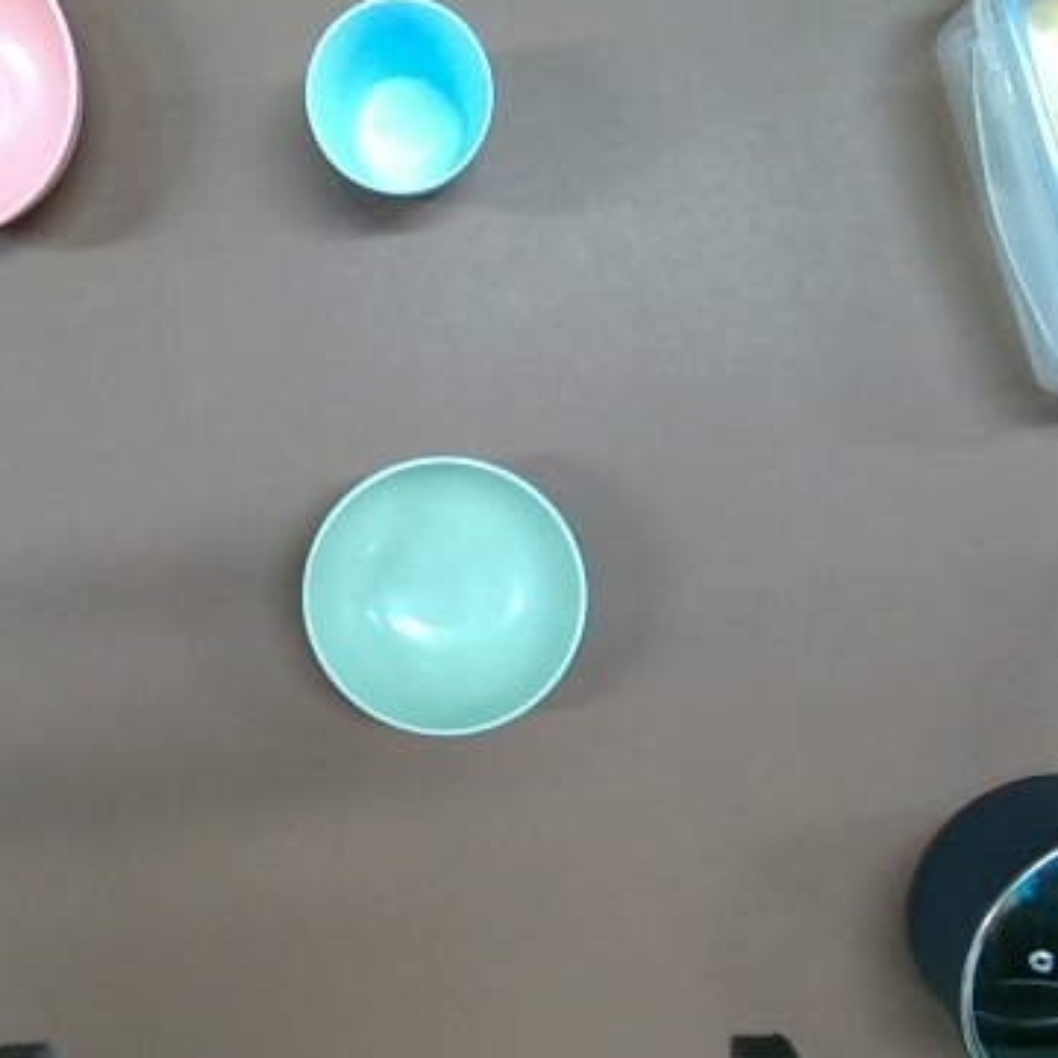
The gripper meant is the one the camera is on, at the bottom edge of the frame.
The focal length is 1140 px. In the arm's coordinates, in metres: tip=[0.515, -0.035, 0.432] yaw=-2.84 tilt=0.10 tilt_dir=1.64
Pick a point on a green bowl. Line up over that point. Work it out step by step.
Green bowl: pixel (445, 574)
Spot straight below the gripper: (464, 575)
Gap right in the image ≈ -0.009 m
Gap up in the image ≈ 0.000 m
Image right, in the arm's axes = (cos(yaw), sin(yaw)) = (cos(-2.84), sin(-2.84)) = (-0.955, -0.297)
Image up, in the arm's axes = (-sin(yaw), cos(yaw)) = (0.297, -0.955)
Move = gap right × image right + gap up × image up = -0.009 × (-0.955, -0.297) + 0.000 × (0.297, -0.955) = (0.009, 0.003) m
Goal = tip + move = (0.515, -0.035) + (0.009, 0.003) = (0.524, -0.032) m
Length of the move = √(0.009² + 0.003²) = 0.009 m
Lined up before moving (within 0.02 m)? 0.009 < 0.02, so yes
